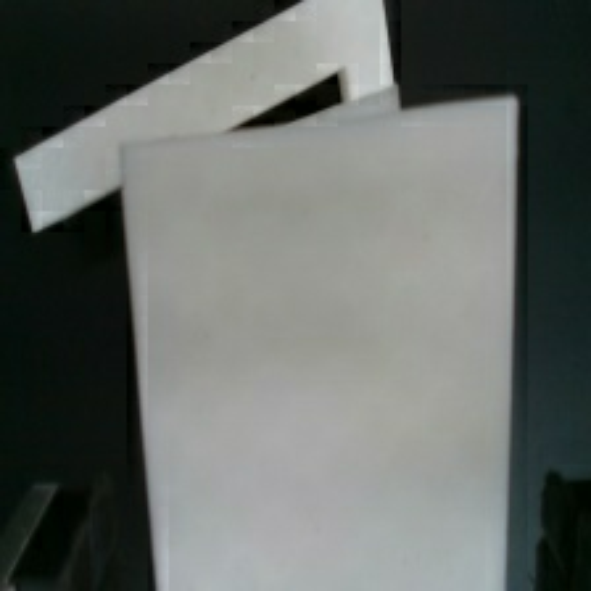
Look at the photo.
1. What's farther from the viewpoint: the spot at [558, 378] or the spot at [499, 346]?
(A) the spot at [499, 346] (B) the spot at [558, 378]
B
2. Roughly how far is the spot at [67, 357] from the spot at [331, 83] in the actual scene?
(A) 82 millimetres (B) 169 millimetres
B
3. Estimate the distance between the camera and the spot at [112, 72].
(A) 119 millimetres (B) 220 millimetres
B
4. How far does the spot at [357, 386] lie from the point of view of this shot?
(A) 63 millimetres (B) 35 millimetres (C) 114 millimetres
A
5. Say the depth of the spot at [22, 217].
(A) 226 millimetres (B) 76 millimetres (C) 388 millimetres (D) 131 millimetres
A
